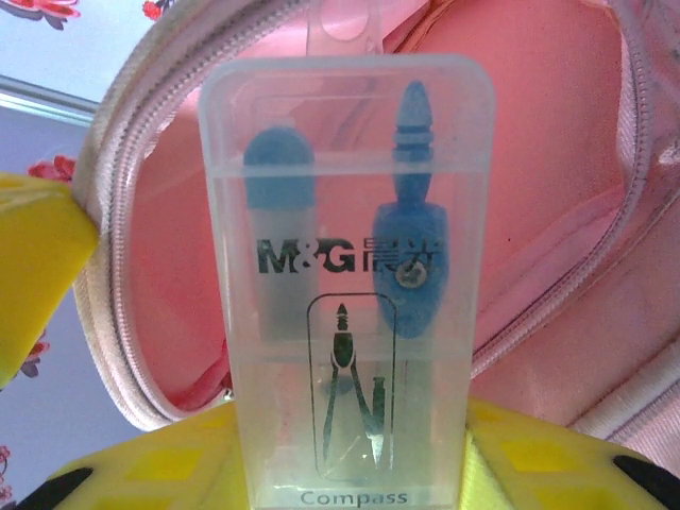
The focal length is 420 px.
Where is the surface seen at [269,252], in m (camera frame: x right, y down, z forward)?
(-0.012, -0.001, 0.066)

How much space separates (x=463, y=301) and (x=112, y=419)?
2.384 ft

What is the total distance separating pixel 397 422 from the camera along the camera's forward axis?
7.3cm

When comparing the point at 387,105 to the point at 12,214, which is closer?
the point at 387,105

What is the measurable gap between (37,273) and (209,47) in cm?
5.9

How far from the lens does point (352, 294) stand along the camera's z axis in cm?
6.7

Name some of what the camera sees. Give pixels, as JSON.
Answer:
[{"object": "clear plastic compass box", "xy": [351, 287]}]

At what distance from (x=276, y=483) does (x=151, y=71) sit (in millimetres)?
84

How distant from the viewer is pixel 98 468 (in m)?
0.064

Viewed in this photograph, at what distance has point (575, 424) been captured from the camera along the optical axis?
14.6 cm

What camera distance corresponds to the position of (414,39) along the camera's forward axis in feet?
0.613

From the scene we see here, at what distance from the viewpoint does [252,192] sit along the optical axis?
6.4cm

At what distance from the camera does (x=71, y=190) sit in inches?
3.73

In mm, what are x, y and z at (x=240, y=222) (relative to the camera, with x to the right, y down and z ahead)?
(-16, -5, 65)

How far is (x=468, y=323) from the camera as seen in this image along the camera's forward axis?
6.7cm

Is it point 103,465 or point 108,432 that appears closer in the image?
point 103,465

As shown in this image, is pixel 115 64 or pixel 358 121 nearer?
pixel 358 121
